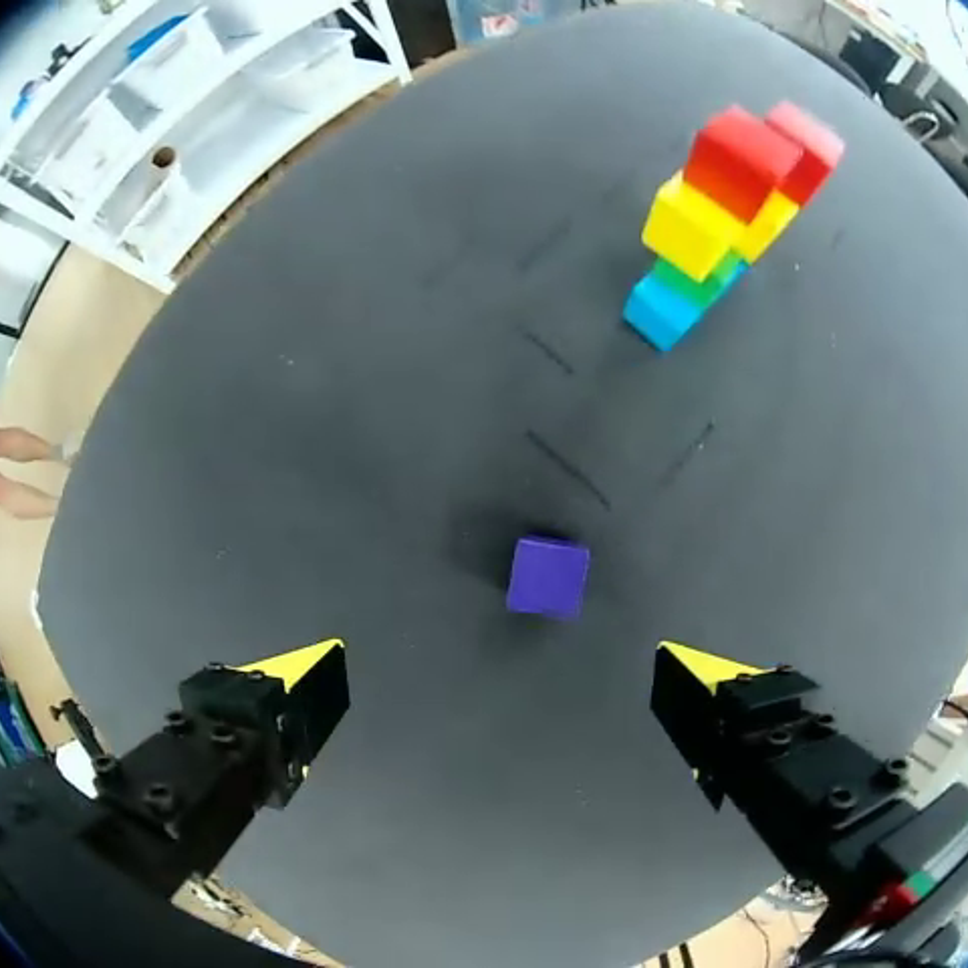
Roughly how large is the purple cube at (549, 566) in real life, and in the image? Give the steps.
Physical size ≈ 3.1 cm
Edges: (542, 614), (554, 540)
Size in the image = √((554 − 542)² + (614 − 540)²) = 75 px
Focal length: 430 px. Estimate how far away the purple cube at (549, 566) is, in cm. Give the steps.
Distance from the camera = focal length × physical size ÷ size in the image = 430 × 3.1 ÷ 75 = 17.8 cm
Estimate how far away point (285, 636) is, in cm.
21.1
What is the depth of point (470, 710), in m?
0.200
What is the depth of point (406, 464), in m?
0.209
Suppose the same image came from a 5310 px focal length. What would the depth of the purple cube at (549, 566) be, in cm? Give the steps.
Distance from the camera = focal length × physical size ÷ size in the image = 5310 × 3.1 ÷ 75 = 219.5 cm
